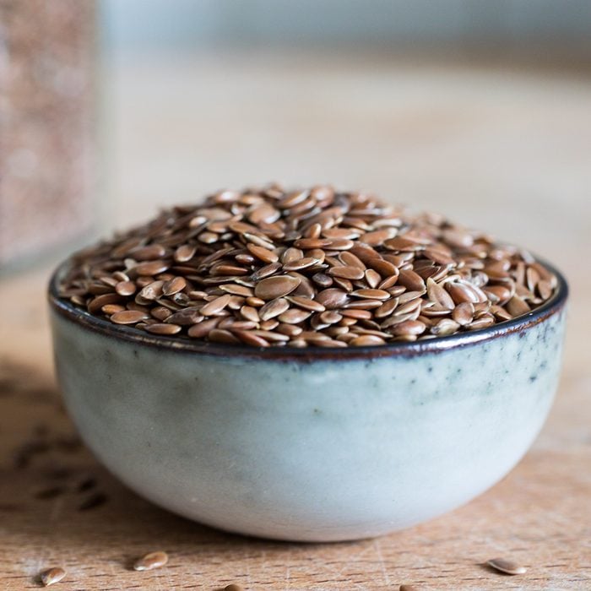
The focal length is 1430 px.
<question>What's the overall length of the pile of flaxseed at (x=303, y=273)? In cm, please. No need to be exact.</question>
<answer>6cm.</answer>
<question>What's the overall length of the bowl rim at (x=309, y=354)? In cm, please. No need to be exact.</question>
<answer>6cm.</answer>
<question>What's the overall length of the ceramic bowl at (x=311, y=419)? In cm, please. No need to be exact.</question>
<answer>6cm.</answer>
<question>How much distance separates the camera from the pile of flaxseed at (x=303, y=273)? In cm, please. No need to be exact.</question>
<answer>18cm.</answer>
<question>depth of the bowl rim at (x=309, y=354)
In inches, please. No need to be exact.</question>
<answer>7in.</answer>
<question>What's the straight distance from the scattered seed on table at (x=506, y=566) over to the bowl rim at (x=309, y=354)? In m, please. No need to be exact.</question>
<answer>0.04m.</answer>
